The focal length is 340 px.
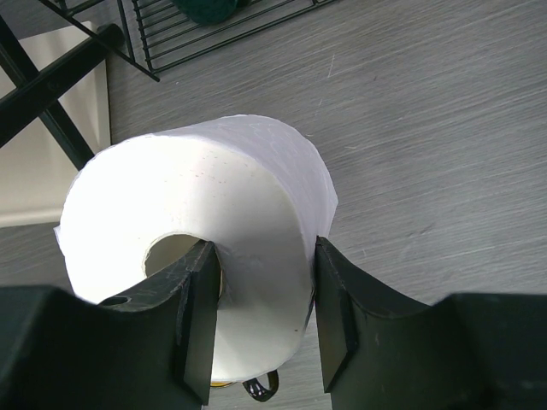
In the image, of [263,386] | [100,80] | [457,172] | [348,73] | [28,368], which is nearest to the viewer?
[28,368]

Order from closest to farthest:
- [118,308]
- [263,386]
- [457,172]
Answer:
1. [118,308]
2. [263,386]
3. [457,172]

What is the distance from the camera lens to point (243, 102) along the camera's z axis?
0.397 m

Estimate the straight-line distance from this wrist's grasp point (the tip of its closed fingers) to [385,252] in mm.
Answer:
239

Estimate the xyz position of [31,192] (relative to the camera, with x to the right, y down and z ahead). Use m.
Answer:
(-0.321, -0.016, 0.436)

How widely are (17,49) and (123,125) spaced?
144 millimetres

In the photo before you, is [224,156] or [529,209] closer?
[224,156]

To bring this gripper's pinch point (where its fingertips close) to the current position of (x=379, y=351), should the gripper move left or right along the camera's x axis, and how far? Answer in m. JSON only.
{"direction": "right", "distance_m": 0.021}

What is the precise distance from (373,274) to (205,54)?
327mm

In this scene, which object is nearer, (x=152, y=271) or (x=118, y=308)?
(x=118, y=308)

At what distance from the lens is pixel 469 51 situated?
1.115 ft

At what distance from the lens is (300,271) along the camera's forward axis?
12.4 cm

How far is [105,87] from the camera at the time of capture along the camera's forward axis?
1.417ft

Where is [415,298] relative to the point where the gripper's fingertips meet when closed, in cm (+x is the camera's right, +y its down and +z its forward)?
(14.9, 7.9, 19.5)

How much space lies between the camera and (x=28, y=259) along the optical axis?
1.527ft

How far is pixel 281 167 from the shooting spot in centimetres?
13.0

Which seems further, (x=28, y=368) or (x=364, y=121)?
(x=364, y=121)

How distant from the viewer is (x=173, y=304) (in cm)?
7.6

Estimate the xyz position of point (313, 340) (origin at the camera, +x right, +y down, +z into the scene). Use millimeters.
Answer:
(42, 150, 368)

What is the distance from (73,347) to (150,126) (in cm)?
42.0

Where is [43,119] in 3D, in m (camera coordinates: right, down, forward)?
(-0.231, -0.085, 0.330)

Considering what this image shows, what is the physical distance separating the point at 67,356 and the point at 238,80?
1.293 feet

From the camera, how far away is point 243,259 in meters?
0.126

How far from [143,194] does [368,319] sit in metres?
0.092

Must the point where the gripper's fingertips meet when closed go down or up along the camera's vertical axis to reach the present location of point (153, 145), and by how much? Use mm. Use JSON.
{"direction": "up", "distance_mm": 38}

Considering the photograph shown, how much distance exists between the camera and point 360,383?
0.073m

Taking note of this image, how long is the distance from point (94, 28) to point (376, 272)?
1.497ft
